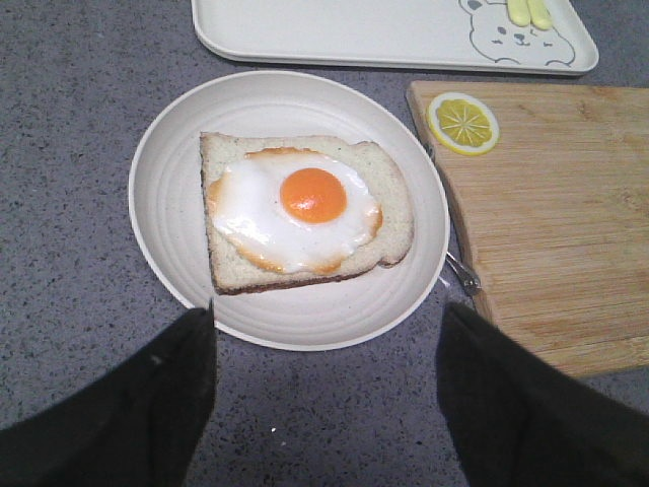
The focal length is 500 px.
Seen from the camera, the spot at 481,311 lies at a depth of 0.322 meters.
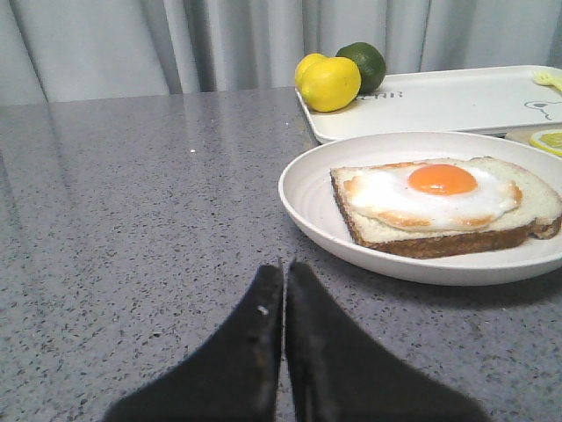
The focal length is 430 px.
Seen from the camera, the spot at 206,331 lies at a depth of 0.208 meters.
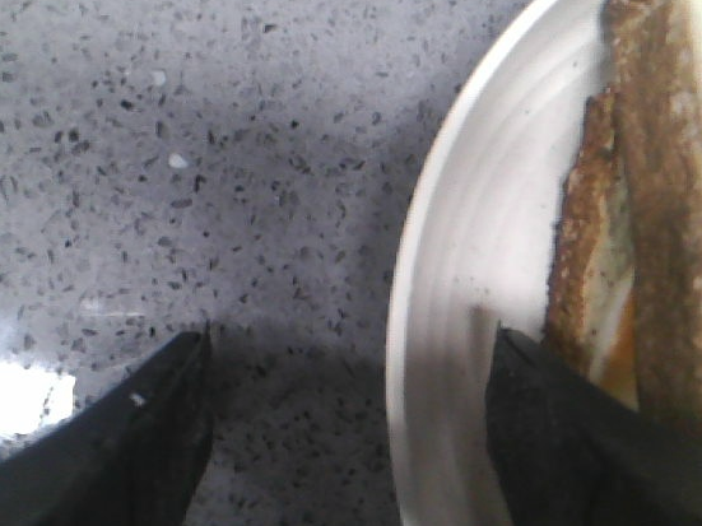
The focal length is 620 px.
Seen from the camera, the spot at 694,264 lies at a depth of 0.102 meters.
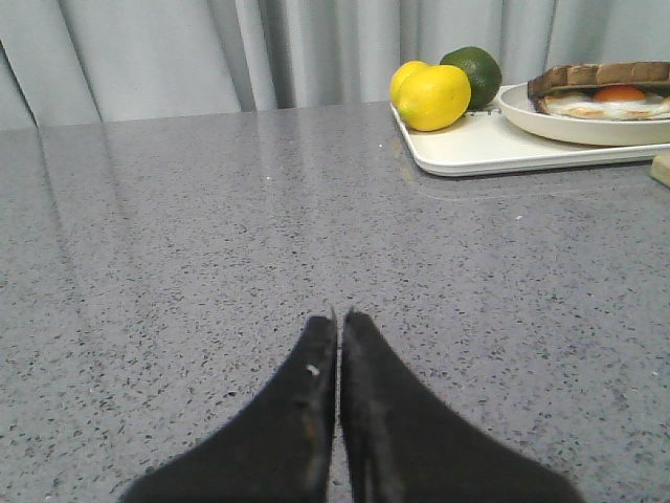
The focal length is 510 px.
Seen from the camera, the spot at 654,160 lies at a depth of 0.373 meters.
